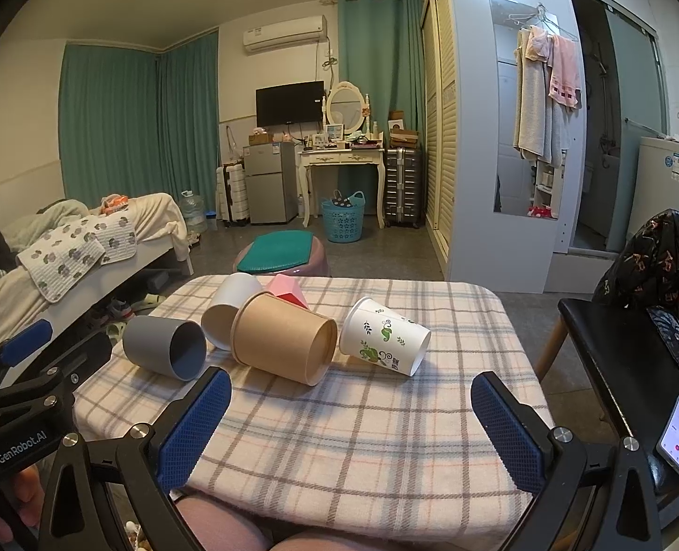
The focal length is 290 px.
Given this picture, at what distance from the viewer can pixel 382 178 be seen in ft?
7.706

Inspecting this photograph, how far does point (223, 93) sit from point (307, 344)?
137.20 inches

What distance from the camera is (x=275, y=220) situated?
9.280 ft

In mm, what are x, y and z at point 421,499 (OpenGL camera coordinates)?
(61, -170, -165)

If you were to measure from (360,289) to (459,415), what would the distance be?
0.901 feet

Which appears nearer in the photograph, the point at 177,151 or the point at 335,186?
the point at 335,186

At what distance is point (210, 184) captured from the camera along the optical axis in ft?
10.374

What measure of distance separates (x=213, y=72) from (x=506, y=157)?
128.67 inches

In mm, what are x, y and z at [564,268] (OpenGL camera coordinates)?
(1291, 57, -1290)

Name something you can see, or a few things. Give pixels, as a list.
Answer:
- black chair (634,371)

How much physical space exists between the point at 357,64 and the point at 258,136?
3.972ft

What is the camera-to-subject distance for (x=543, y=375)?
0.568 meters

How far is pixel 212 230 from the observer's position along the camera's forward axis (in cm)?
288.2

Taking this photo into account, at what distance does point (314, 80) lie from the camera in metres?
2.427

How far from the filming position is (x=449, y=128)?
1.459 metres

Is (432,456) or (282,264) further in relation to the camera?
(282,264)

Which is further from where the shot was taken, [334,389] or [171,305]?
[171,305]

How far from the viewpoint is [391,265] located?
1802 mm
